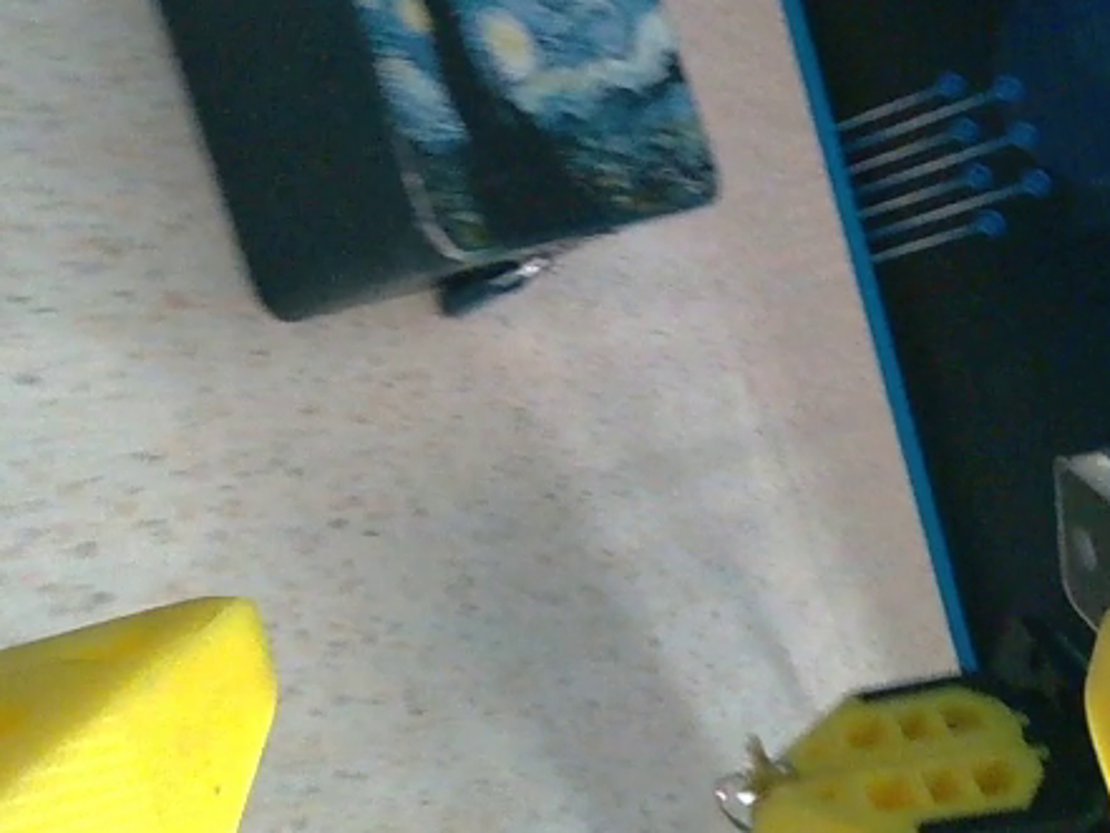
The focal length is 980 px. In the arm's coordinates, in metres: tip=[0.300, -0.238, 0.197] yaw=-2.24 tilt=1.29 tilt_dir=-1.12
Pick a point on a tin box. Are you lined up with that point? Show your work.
Tin box: at (451, 44)
Spot straight below the gripper: left of the picture
Gap right in the picture ≈ 0.043 m
Gap up in the picture ≈ 0.184 m
Picture right, in the arm's axes = (cos(yaw), sin(yaw)) = (cos(-2.24), sin(-2.24)) = (-0.620, -0.784)
Picture up, in the arm's axes = (-sin(yaw), cos(yaw)) = (0.784, -0.620)
Move = gap right · picture right + gap up · picture up = 0.043 · (-0.620, -0.784) + 0.184 · (0.784, -0.620) = (0.118, -0.148) m
Target = tip + move = (0.300, -0.238) + (0.118, -0.148) = (0.418, -0.386) m
Length of the move = √(0.118² + (-0.148)²) = 0.189 m
Lined up (within 0.02 m)? 0.189 ≥ 0.02, so no
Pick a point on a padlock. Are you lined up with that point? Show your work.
Padlock: at (497, 288)
Spot straight below the gripper: left of the picture
Gap right in the picture ≈ 0.122 m
Gap up in the picture ≈ 0.164 m
Picture right, in the arm's axes = (cos(yaw), sin(yaw)) = (cos(-2.24), sin(-2.24)) = (-0.620, -0.784)
Picture up, in the arm's axes = (-sin(yaw), cos(yaw)) = (0.784, -0.620)
Move = gap right · picture right + gap up · picture up = 0.122 · (-0.620, -0.784) + 0.164 · (0.784, -0.620) = (0.053, -0.197) m
Target = tip + move = (0.300, -0.238) + (0.053, -0.197) = (0.353, -0.435) m
Length of the move = √(0.053² + (-0.197)²) = 0.204 m
Lined up (within 0.02 m)? 0.204 ≥ 0.02, so no
